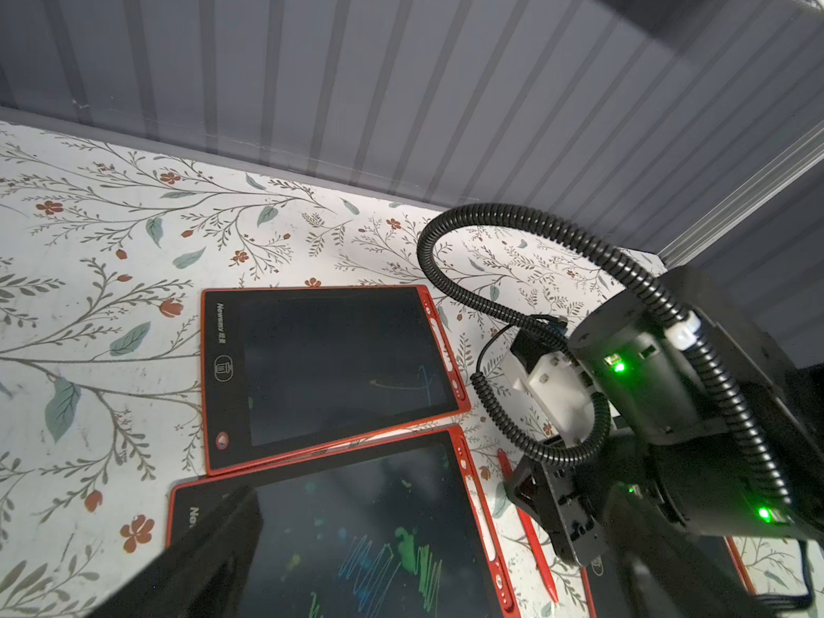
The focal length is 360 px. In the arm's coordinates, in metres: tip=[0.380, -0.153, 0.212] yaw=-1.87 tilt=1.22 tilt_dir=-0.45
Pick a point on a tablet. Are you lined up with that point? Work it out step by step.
Tablet: pixel (330, 366)
Spot straight below the gripper: (314, 577)
Error right in the picture: about -0.016 m (as if seen from straight overhead; perspective puts the point's pixel right of the landing spot)
Error up in the picture: about 0.140 m
Picture right, in the arm's axes = (cos(yaw), sin(yaw)) = (cos(-1.87), sin(-1.87)) = (-0.295, -0.956)
Picture up, in the arm's axes = (-sin(yaw), cos(yaw)) = (0.956, -0.295)
Move = error right * picture right + error up * picture up = -0.016 * (-0.295, -0.956) + 0.140 * (0.956, -0.295) = (0.139, -0.026) m
New position = tip + move = (0.380, -0.153) + (0.139, -0.026) = (0.519, -0.179) m
Distance to move = sqrt(0.139^2 + (-0.026)^2) = 0.141 m
Lined up (within 0.02 m)? 0.141 >= 0.02, so no
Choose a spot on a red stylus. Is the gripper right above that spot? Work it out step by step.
Red stylus: pixel (502, 456)
Spot straight below the gripper: (314, 577)
Error right in the picture: about 0.156 m
Error up in the picture: about 0.092 m
Picture right, in the arm's axes = (cos(yaw), sin(yaw)) = (cos(-1.87), sin(-1.87)) = (-0.295, -0.956)
Picture up, in the arm's axes = (-sin(yaw), cos(yaw)) = (0.956, -0.295)
Move = error right * picture right + error up * picture up = 0.156 * (-0.295, -0.956) + 0.092 * (0.956, -0.295) = (0.042, -0.176) m
New position = tip + move = (0.380, -0.153) + (0.042, -0.176) = (0.422, -0.329) m
Distance to move = sqrt(0.042^2 + (-0.176)^2) = 0.181 m
Lined up (within 0.02 m)? 0.181 >= 0.02, so no
